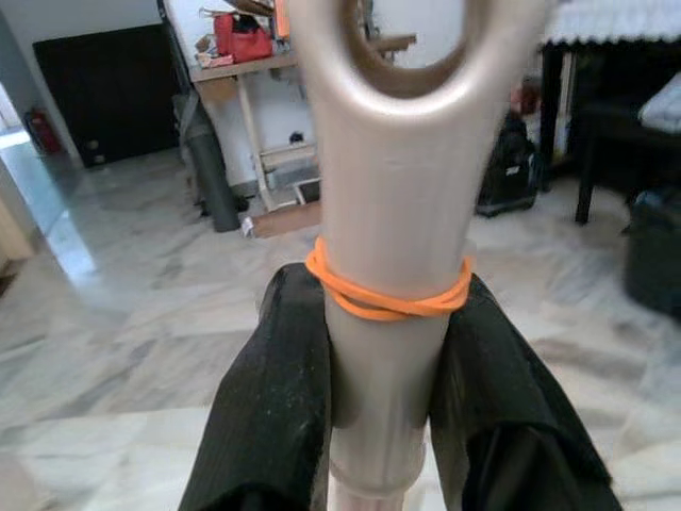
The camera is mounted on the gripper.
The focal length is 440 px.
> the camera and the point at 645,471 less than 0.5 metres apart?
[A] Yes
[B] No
[B]
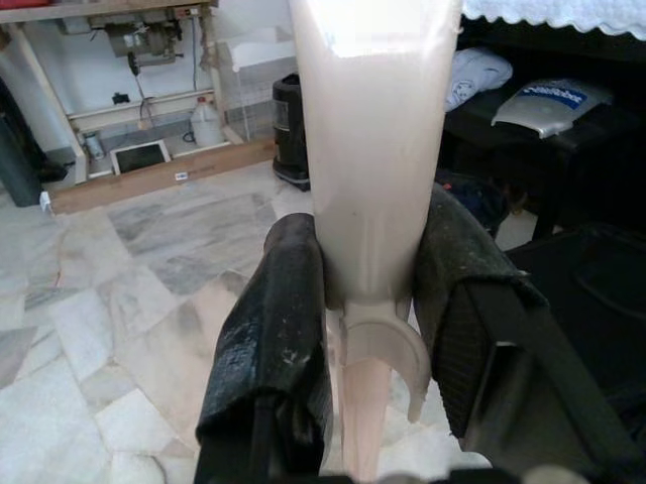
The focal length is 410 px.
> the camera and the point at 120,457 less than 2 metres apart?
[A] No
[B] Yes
[B]
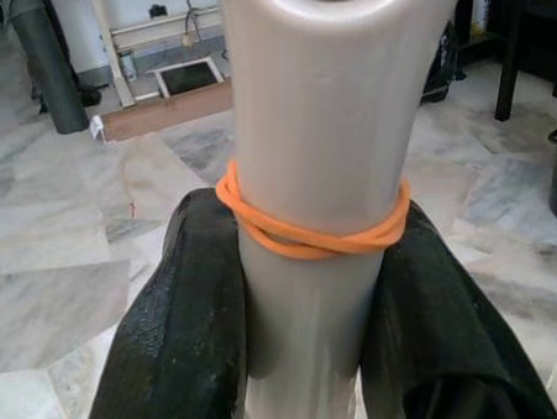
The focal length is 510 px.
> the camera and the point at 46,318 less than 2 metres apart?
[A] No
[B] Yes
[B]
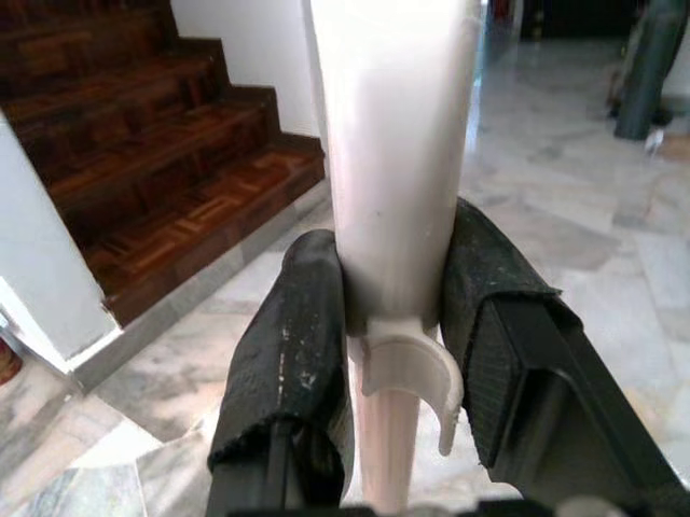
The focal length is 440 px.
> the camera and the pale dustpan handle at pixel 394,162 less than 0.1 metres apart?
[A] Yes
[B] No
[A]
